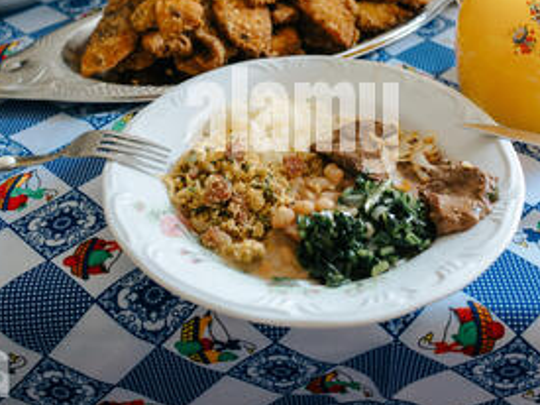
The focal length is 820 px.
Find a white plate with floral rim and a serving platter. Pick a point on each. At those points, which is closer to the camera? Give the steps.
White plate with floral rim: at (307, 297), depth ≈ 44.3 cm
Serving platter: at (71, 38), depth ≈ 70.9 cm
Compare the depths: 44.3 < 70.9
Answer: white plate with floral rim
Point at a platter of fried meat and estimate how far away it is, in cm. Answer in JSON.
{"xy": [222, 22], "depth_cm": 66.5}
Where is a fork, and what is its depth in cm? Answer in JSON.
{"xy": [77, 146], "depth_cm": 54.4}
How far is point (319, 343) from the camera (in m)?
0.486
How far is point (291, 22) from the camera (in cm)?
71.4
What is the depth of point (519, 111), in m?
0.576
